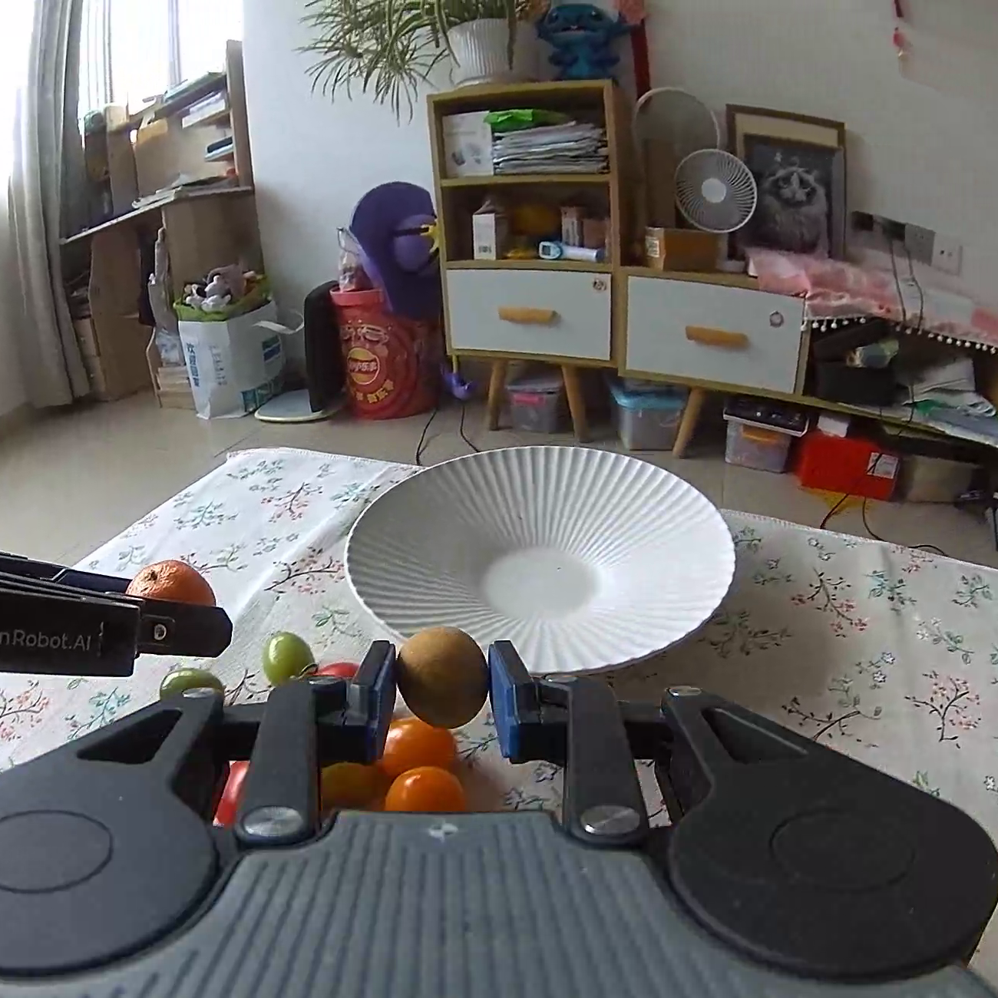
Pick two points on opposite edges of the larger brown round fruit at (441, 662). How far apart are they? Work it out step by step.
Actual span ≈ 2.3 cm
Opposite edges: (441, 627), (441, 727)
Apparent span = 727 - 627 = 100 px
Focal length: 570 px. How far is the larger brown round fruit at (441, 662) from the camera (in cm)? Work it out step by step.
Depth = focal length × actual span / apparent span = 570 × 2.3 / 100 = 13.1 cm
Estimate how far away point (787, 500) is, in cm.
95.8
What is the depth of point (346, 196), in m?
1.37
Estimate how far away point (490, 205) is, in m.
1.05
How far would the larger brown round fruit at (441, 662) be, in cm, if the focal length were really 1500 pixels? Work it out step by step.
Depth = focal length × actual span / apparent span = 1500 × 2.3 / 100 = 34.5 cm
